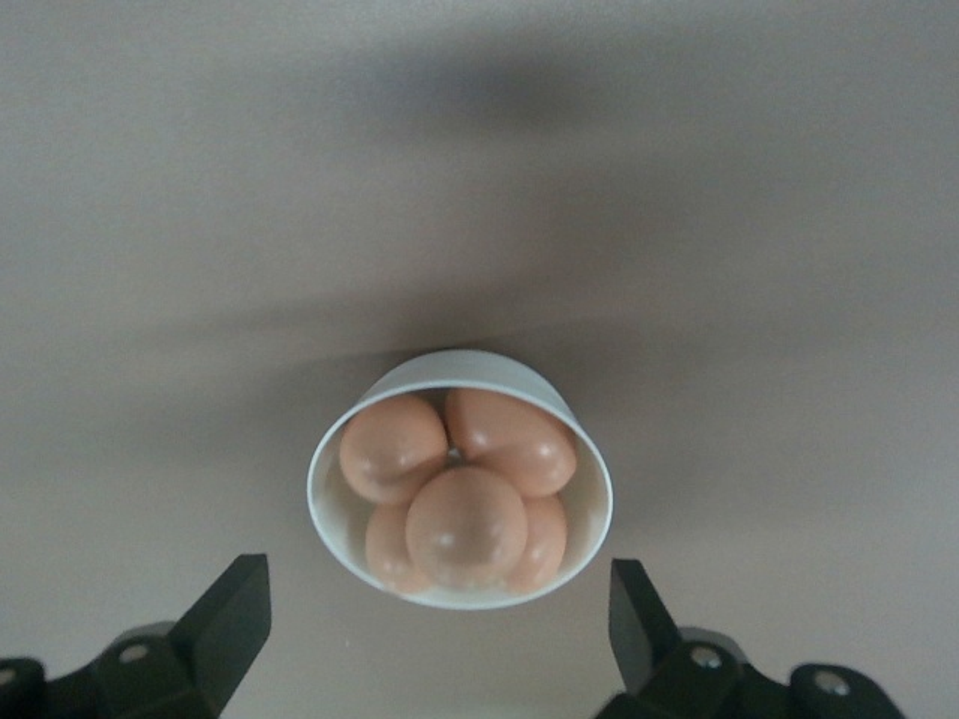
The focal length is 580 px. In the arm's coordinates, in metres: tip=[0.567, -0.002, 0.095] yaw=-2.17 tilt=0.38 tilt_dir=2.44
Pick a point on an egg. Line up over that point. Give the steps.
Egg: at (501, 433)
Where the gripper would land: (458, 441)
Offset right in the picture ≈ 0.015 m
Offset up in the picture ≈ 0.004 m
Picture right, in the arm's axes = (cos(yaw), sin(yaw)) = (cos(-2.17), sin(-2.17)) = (-0.564, -0.826)
Picture up, in the arm's axes = (-sin(yaw), cos(yaw)) = (0.826, -0.564)
Move = offset right × picture right + offset up × picture up = 0.015 × (-0.564, -0.826) + 0.004 × (0.826, -0.564) = (-0.005, -0.015) m
New position = tip + move = (0.567, -0.002) + (-0.005, -0.015) = (0.562, -0.017) m
Length of the move = √((-0.005)² + (-0.015)²) = 0.016 m
Lined up to begin with (within 0.02 m)? 0.016 < 0.02, so yes
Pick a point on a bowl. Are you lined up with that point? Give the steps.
Bowl: at (447, 366)
Where the gripper would land: (458, 441)
Offset right in the picture ≈ -0.005 m
Offset up in the picture ≈ 0.022 m
Picture right, in the arm's axes = (cos(yaw), sin(yaw)) = (cos(-2.17), sin(-2.17)) = (-0.564, -0.826)
Picture up, in the arm's axes = (-sin(yaw), cos(yaw)) = (0.826, -0.564)
Move = offset right × picture right + offset up × picture up = -0.005 × (-0.564, -0.826) + 0.022 × (0.826, -0.564) = (0.021, -0.008) m
New position = tip + move = (0.567, -0.002) + (0.021, -0.008) = (0.588, -0.010) m
Length of the move = √(0.021² + (-0.008)²) = 0.022 m
Lined up (within 0.02 m)? 0.022 ≥ 0.02, so no
